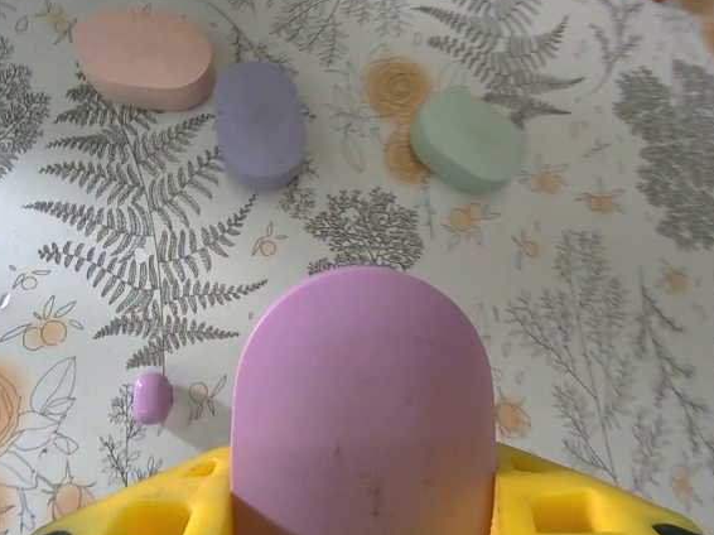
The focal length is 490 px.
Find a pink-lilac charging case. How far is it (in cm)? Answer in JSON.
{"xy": [362, 418], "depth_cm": 7.0}
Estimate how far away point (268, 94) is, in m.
0.227
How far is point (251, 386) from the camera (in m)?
0.071
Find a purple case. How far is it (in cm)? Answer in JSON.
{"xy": [259, 124], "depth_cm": 22.3}
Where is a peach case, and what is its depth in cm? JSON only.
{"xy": [141, 58], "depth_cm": 22.1}
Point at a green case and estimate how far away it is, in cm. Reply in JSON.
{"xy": [469, 139], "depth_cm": 24.5}
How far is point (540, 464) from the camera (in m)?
0.081
